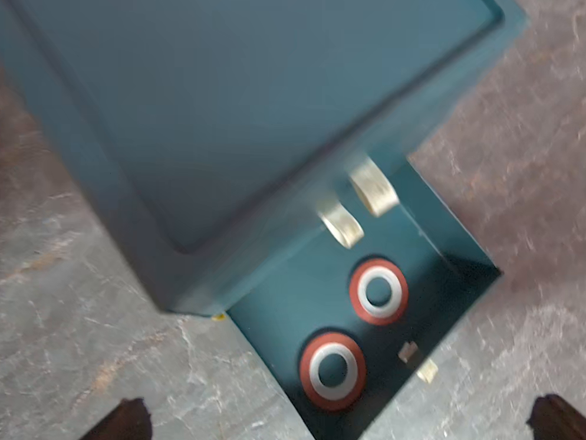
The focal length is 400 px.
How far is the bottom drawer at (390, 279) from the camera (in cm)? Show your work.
Physical size ≈ 19.3 cm
Endpoints: (282, 388), (454, 216)
Size in pixels = √((454 - 282)² + (388 - 216)²) = 243 px
Distance from the camera = focal length × physical size / size in pixels = 400 × 19.3 / 243 = 31.8 cm
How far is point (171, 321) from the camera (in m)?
0.322
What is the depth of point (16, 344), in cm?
29.8
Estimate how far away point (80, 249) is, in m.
0.325
